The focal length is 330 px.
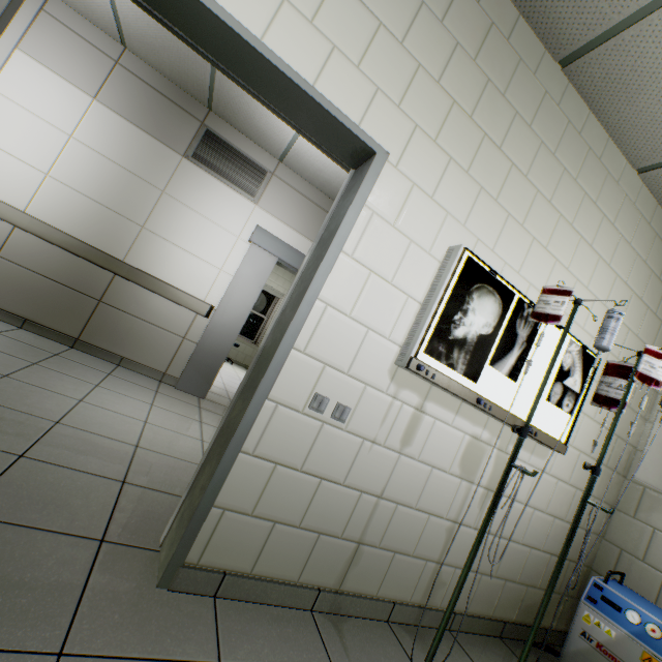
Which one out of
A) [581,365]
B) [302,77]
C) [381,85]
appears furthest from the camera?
[581,365]

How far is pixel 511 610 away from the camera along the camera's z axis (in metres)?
2.25

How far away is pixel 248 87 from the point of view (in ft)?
5.20

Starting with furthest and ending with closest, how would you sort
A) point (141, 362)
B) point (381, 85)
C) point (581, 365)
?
1. point (141, 362)
2. point (581, 365)
3. point (381, 85)

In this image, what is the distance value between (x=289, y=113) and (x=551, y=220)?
1.68m

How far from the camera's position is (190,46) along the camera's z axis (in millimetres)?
1493

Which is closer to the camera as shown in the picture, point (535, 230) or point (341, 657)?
point (341, 657)

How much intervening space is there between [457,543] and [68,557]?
1.96m

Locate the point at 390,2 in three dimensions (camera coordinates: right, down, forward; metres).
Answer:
(0.27, -1.50, 1.52)

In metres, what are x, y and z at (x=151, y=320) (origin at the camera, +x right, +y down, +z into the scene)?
(-2.22, -0.13, 4.09)

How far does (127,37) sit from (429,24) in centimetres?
367

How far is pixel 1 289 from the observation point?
138 inches

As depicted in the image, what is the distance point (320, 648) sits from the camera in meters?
1.44

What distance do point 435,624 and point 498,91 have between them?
10.0ft

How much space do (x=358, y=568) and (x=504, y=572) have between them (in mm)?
1156

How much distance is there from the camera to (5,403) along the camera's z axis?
208 centimetres

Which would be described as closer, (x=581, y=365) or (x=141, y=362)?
(x=581, y=365)

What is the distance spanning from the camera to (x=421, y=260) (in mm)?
1711

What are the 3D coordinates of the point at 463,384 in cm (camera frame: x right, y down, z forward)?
(71, 28, 177)

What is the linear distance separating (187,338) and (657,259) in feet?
15.5

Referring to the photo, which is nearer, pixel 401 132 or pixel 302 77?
pixel 302 77

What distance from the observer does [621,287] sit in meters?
2.41

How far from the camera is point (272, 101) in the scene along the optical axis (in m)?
1.55
